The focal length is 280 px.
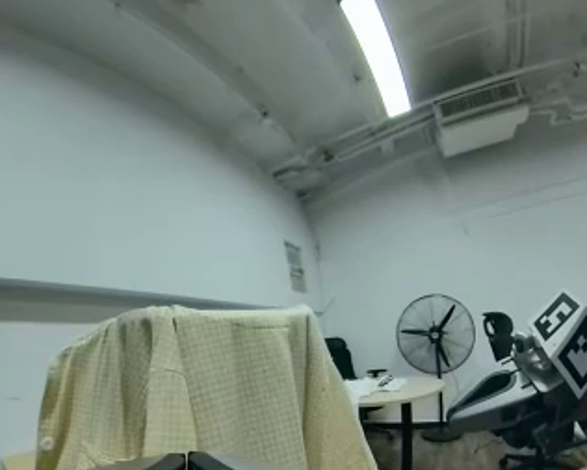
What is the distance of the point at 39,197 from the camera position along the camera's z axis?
95.0 centimetres

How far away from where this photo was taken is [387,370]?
3112 millimetres

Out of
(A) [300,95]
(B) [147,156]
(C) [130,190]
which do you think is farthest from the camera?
(A) [300,95]

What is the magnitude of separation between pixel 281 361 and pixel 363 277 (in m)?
3.386

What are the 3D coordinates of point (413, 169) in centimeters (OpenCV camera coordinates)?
(145.3, -80.3, 361.2)

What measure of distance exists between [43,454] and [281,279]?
2654 millimetres

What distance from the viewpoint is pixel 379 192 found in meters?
3.724

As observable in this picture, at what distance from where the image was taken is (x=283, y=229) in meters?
3.210

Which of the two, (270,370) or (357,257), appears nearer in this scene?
(270,370)

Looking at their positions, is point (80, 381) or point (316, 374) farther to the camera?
point (316, 374)

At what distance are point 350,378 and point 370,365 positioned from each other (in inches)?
11.29

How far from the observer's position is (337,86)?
109.81 inches

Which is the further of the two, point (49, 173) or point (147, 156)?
point (147, 156)

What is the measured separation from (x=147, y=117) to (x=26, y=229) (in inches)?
49.84

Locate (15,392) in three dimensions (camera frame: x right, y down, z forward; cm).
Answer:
(-106.1, 58.4, 61.6)

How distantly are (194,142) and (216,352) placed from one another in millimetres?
2282

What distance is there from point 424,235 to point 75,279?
11.241ft

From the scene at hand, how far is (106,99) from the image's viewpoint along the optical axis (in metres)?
1.536

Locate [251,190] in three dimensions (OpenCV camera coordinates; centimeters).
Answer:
(-39.5, -44.5, 283.5)

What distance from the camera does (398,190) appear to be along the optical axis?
11.917 ft

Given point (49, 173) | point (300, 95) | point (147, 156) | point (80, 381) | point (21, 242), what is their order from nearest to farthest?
point (80, 381)
point (21, 242)
point (49, 173)
point (147, 156)
point (300, 95)

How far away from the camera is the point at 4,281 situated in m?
0.697

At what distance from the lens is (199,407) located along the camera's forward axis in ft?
0.699
